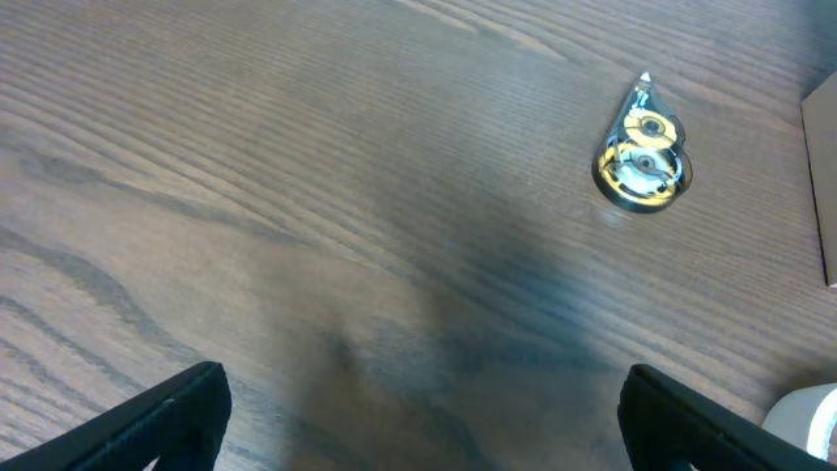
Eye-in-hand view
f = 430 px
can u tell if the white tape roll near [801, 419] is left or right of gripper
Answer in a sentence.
In the photo, the white tape roll near [801, 419] is found to the right of the gripper.

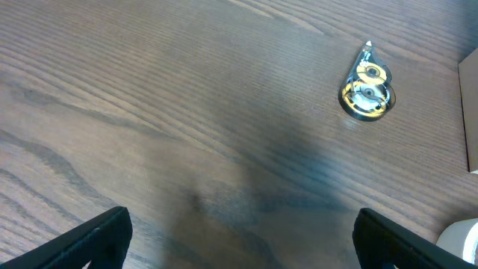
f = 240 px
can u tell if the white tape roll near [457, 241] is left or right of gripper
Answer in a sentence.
In the photo, the white tape roll near [457, 241] is found to the right of the gripper.

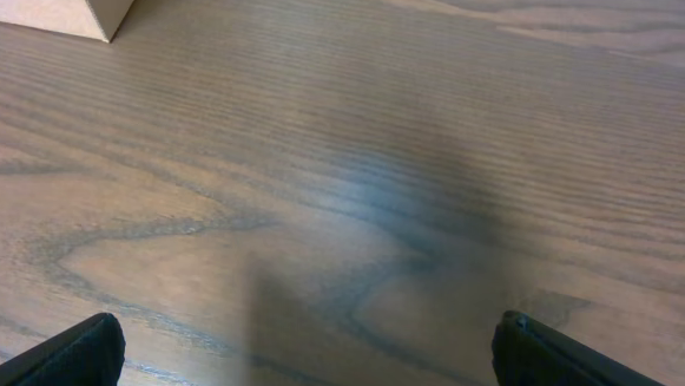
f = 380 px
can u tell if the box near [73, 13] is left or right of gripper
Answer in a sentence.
In the photo, the box near [73, 13] is found to the left of the gripper.

